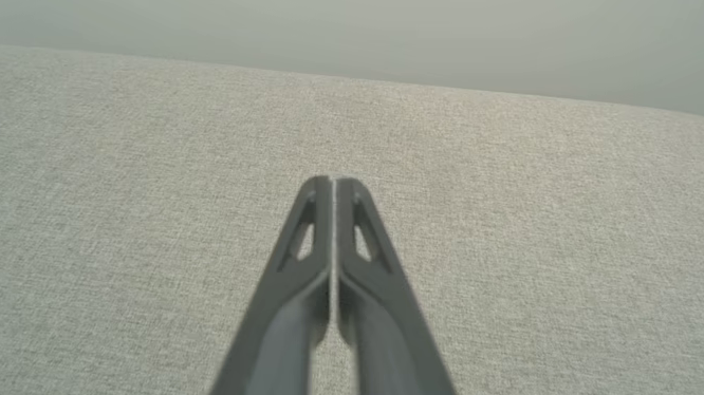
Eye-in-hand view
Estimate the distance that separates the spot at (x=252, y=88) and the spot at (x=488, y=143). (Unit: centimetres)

19.7 cm.

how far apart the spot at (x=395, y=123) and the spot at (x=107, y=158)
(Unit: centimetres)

21.1 cm.

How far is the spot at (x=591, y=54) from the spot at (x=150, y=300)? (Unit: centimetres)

56.6 cm.

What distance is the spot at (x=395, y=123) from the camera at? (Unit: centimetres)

40.4 cm.

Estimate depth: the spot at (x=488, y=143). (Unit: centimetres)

39.4 cm.

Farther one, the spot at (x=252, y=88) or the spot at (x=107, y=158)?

The spot at (x=252, y=88).

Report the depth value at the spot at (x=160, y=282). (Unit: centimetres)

26.6 cm.

